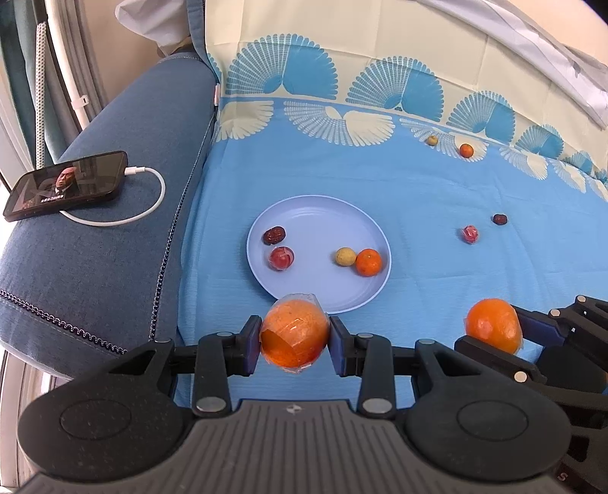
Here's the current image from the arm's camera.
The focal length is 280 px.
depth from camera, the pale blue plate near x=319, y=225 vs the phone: farther
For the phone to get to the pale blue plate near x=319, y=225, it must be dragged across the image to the right.
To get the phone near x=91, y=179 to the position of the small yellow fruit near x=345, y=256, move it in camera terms 11 in right, 3 in down and 6 in forward.
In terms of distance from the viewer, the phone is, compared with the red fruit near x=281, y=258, closer.
